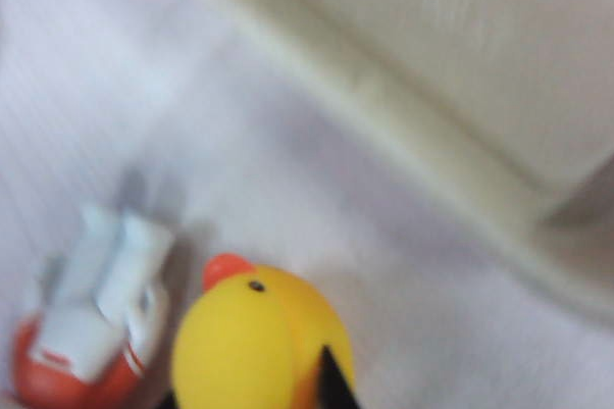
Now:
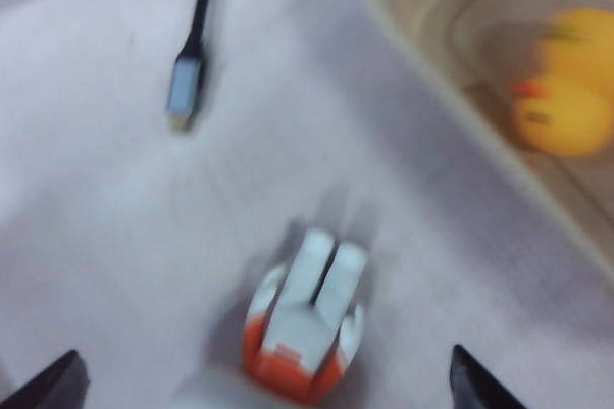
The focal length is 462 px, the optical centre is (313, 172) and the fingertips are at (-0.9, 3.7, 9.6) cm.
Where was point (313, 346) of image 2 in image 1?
[88, 346]
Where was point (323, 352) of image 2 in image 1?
[107, 350]
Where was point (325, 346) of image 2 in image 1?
[108, 343]
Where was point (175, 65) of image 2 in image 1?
out of view
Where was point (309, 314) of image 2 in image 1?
[86, 309]
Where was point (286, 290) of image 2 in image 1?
[62, 285]
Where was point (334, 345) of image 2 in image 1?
[124, 340]
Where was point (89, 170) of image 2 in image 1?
out of view
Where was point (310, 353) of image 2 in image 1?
[84, 355]
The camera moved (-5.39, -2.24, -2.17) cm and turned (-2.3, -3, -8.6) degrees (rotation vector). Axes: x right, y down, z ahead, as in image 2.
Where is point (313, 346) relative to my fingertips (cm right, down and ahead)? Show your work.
Same point in image 1: (88, 346)
Lens distortion: small
With the camera's turn undone = (88, 346) rotated by (2.3, 3, 8.6) degrees = (99, 289)
Shift in x = 99 − 313 = -214 px
Pixels from centre = 99 − 313 = -214 px
Depth = (focal length × move right − pixels from centre × move ahead) ÷ shift = (462 × (-5.39) − (-214) × (-2.17)) ÷ (-214) = (-2490.18 − 464.38) ÷ (-214) = -2954.56 ÷ (-214) = 13.8 cm
Right of the camera = (x − centre x) × depth ÷ focal length = (313 − 313) × 13.8 ÷ 462 = 0.0 cm
Down from the camera = (y − centre y) × depth ÷ focal length = (346 − 172) × 13.8 ÷ 462 = 5.2 cm
From the fingertips = (right, down, depth) − fingertips = (0.0, 5.2, 13.8) − (-0.9, 3.7, 9.6) = (0.9, 1.5, 4.2) cm
Between the fingers? no
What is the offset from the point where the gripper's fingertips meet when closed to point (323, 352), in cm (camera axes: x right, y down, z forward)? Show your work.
Same point in image 1: (107, 350)
Lens distortion: small
With the camera's turn undone = (107, 350) rotated by (2.3, 3, 8.6) degrees = (116, 296)
Shift in x = 116 − 323 = -207 px
Pixels from centre = 116 − 313 = -197 px
Depth = (focal length × move right − pixels from centre × move ahead) ÷ shift = (462 × (-5.39) − (-197) × (-2.17)) ÷ (-207) = (-2490.18 − 427.49) ÷ (-207) = -2917.67 ÷ (-207) = 14.1 cm
Right of the camera = (x − centre x) × depth ÷ focal length = (323 − 313) × 14.1 ÷ 462 = 0.3 cm
Down from the camera = (y − centre y) × depth ÷ focal length = (352 − 172) × 14.1 ÷ 462 = 5.5 cm
From the fingertips = (right, down, depth) − fingertips = (0.3, 5.5, 14.1) − (-0.9, 3.7, 9.6) = (1.2, 1.8, 4.5) cm
Between the fingers? no
